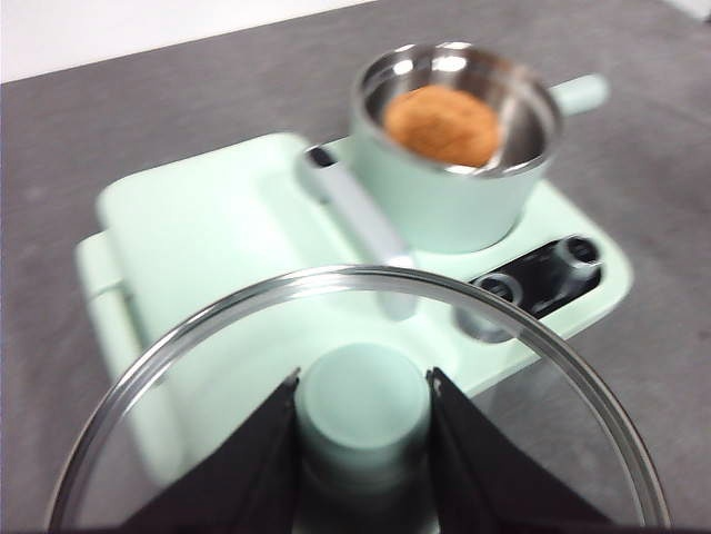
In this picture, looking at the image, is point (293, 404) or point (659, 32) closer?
point (293, 404)

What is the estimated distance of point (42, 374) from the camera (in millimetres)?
369

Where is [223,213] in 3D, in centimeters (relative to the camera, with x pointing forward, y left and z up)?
(36.5, 10.1, 3.9)

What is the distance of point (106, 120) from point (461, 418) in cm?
57.3

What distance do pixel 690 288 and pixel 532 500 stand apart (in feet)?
1.59

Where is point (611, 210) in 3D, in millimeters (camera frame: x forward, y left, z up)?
(524, -256, 58)

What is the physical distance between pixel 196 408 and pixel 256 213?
0.15m

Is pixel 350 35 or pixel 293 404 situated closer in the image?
pixel 293 404

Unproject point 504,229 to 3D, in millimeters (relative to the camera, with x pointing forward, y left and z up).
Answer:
(396, -111, 30)

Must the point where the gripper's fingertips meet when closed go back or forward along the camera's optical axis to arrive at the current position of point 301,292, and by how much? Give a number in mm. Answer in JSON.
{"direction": "forward", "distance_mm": 61}

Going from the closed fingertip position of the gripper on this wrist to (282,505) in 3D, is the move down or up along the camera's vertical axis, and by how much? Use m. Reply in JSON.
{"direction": "down", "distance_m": 0.018}

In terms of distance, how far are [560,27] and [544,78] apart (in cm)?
14.8

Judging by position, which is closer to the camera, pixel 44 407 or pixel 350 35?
pixel 44 407

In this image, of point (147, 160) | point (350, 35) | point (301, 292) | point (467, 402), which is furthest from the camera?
point (350, 35)

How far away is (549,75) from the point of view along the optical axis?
673mm

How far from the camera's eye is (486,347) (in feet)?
1.09

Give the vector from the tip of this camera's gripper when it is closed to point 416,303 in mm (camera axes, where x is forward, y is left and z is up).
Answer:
(69, -19, 16)

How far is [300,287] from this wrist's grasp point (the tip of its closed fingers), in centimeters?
6.8

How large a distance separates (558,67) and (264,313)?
648mm

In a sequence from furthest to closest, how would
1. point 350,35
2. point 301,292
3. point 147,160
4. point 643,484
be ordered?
point 350,35
point 147,160
point 301,292
point 643,484

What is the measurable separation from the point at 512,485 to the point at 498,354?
0.27 m

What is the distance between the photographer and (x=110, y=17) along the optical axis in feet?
1.93

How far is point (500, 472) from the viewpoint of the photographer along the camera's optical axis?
0.254ft

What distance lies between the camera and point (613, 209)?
52.5 cm

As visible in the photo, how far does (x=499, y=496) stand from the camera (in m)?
0.07

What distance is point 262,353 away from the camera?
28.7 cm

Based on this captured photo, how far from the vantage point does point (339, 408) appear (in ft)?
0.33
